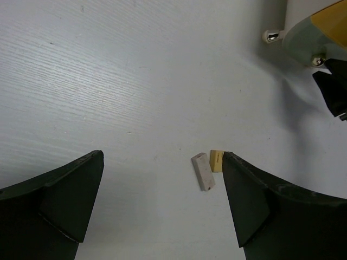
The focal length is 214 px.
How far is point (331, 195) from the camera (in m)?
0.530
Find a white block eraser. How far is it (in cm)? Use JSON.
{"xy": [203, 172], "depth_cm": 30.6}
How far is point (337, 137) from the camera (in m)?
0.539
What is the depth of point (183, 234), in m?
0.305
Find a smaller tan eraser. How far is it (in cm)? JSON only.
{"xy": [217, 161], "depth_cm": 31.8}
